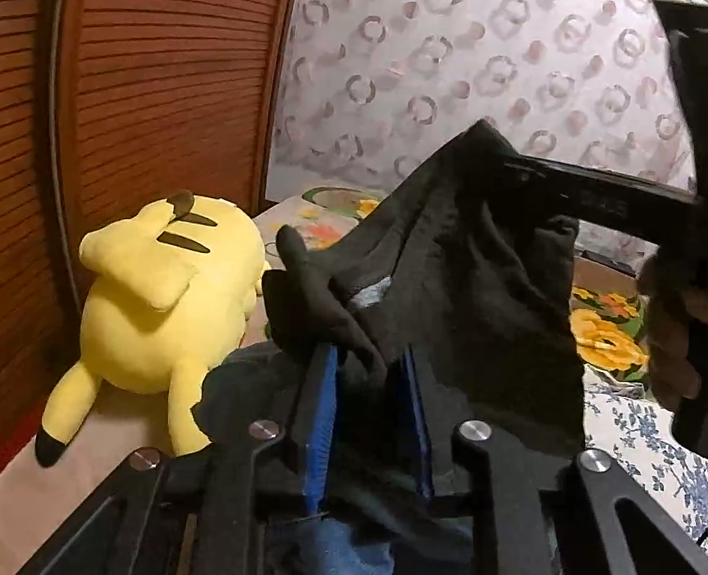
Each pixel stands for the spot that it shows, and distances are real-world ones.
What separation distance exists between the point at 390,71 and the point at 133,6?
1.522m

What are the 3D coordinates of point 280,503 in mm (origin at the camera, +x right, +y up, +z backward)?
(-14, -40, -65)

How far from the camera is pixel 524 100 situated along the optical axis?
63.75 inches

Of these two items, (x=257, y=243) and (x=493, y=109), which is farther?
(x=493, y=109)

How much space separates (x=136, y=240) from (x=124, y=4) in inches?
14.54

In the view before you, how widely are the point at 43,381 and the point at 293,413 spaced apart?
0.692m

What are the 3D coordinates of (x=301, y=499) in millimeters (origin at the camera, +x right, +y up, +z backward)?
(-10, -39, -66)

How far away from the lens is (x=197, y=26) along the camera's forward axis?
1.956ft

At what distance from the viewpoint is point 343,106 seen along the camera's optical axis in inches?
73.28

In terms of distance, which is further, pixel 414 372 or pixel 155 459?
pixel 414 372

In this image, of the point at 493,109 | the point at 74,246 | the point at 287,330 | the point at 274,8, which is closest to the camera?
the point at 287,330

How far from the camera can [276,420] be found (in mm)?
81

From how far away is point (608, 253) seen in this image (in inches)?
70.65

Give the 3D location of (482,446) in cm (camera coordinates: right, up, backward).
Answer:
(2.4, -3.1, -7.0)

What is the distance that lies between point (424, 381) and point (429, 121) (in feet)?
6.297

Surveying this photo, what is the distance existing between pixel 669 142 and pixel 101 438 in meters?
2.390

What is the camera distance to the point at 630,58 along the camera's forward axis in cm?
133.6

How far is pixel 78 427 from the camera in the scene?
402 mm

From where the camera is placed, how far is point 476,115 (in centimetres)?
171.9

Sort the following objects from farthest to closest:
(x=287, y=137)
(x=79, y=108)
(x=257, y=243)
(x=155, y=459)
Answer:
(x=287, y=137)
(x=257, y=243)
(x=79, y=108)
(x=155, y=459)

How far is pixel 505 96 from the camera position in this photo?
1637mm

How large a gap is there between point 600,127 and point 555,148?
0.888 feet

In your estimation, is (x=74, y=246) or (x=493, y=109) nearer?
(x=74, y=246)
